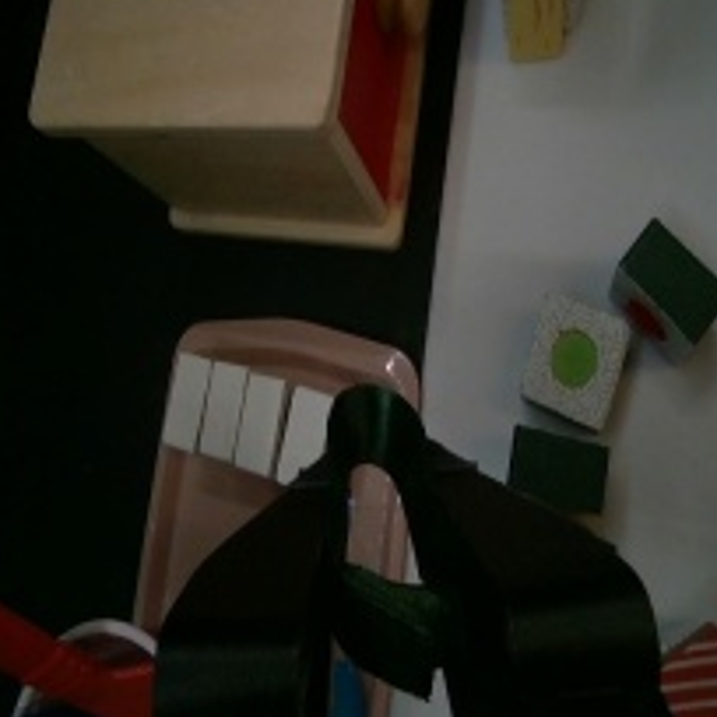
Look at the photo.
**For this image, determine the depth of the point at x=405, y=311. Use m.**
~0.276m.

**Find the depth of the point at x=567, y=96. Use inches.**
~10.2in.

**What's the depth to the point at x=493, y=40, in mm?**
~276mm.

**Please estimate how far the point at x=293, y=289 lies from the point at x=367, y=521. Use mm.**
~101mm.

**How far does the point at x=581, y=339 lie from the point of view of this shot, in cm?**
~22.4cm.

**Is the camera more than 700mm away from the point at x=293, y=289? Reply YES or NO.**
NO.

